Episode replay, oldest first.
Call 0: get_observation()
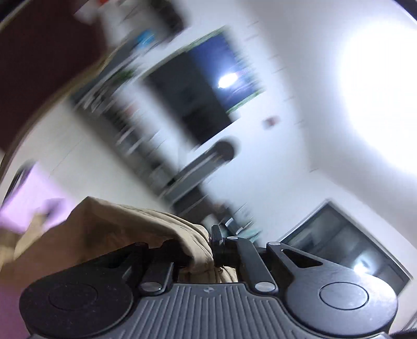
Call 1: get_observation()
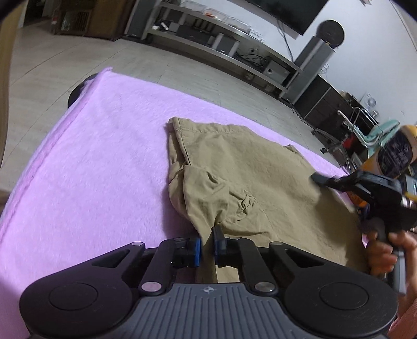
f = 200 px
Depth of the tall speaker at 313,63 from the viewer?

Around 5.3 feet.

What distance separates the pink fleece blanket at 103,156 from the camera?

Around 0.5 feet.

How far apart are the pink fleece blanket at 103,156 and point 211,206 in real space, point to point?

Around 0.4 feet.

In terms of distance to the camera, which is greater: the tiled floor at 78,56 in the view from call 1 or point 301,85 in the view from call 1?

Point 301,85 in the view from call 1.

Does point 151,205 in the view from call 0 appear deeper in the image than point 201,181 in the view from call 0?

No.

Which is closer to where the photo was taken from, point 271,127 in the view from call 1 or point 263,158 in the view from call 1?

Point 263,158 in the view from call 1.

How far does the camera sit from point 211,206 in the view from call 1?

Around 0.5 feet.

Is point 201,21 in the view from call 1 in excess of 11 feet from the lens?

No.

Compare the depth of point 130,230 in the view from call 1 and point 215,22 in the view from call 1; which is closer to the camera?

Point 130,230 in the view from call 1.

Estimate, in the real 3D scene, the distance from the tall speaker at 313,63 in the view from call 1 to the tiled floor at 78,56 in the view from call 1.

Around 7.3 feet.

